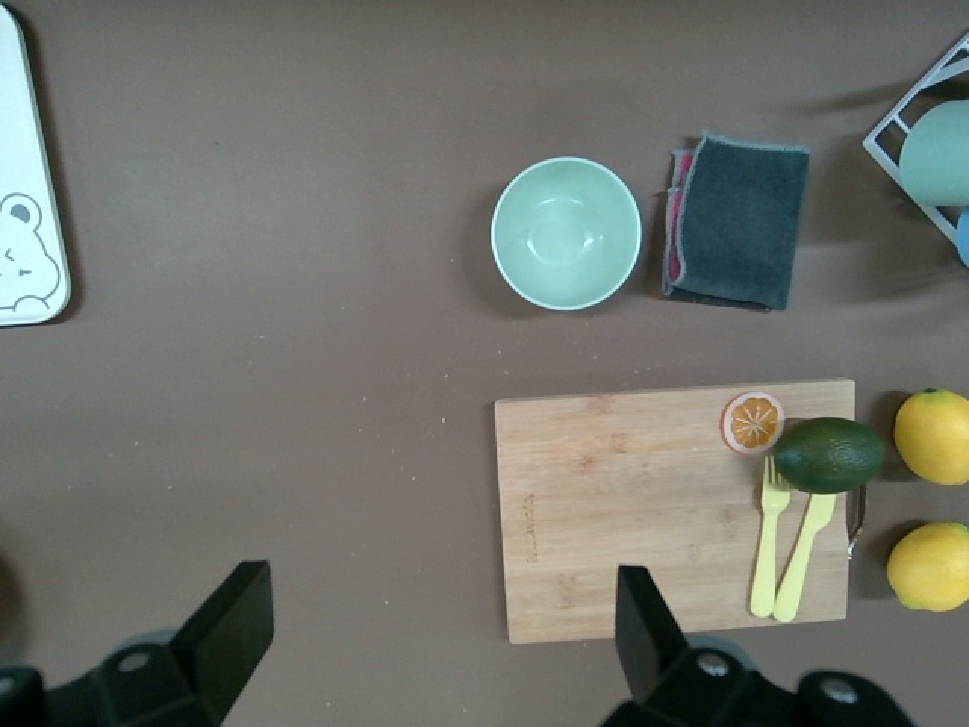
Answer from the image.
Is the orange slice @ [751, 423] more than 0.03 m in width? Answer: Yes.
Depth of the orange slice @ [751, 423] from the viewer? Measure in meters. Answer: ~0.530 m.
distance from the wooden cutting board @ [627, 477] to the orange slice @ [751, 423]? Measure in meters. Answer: ~0.122 m.
